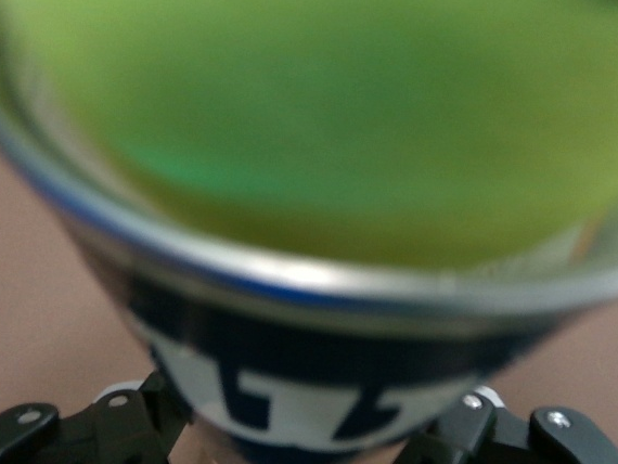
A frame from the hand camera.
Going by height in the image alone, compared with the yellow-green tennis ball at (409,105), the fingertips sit lower.
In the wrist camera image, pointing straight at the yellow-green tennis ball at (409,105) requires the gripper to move up.
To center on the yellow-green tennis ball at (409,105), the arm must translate right.
